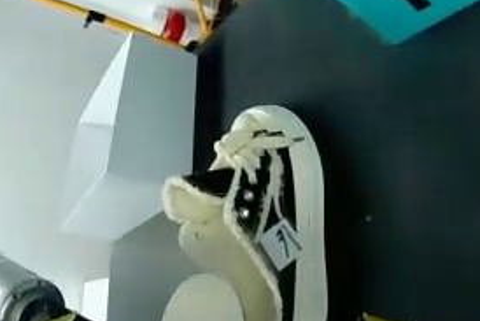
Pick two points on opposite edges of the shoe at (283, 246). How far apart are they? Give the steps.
Real span ≈ 19.0 cm
Edges: (216, 145), (329, 315)
Apparent span = √((329 - 216)² + (315 - 145)²) = 204 px
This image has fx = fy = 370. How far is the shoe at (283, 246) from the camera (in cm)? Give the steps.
Distance = focal length · real span / apparent span = 370 · 19.0 / 204 = 34.5 cm
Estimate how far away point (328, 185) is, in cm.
34.8
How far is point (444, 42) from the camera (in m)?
0.258
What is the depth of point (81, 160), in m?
0.861
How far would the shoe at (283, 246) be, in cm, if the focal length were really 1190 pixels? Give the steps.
Distance = focal length · real span / apparent span = 1190 · 19.0 / 204 = 110.8 cm
